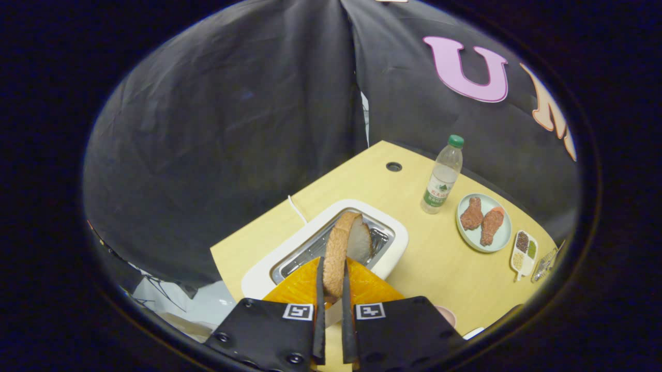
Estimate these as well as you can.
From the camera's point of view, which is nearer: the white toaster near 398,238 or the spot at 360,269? It's the spot at 360,269.
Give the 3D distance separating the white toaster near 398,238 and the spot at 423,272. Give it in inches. 8.1 inches or so.
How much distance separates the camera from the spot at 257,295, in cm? Its depth is about 13.8 centimeters.
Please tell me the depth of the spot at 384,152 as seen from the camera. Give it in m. The spot at 384,152 sits about 0.630 meters away.
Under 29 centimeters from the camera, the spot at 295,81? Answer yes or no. No
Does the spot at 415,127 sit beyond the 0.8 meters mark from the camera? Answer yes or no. No
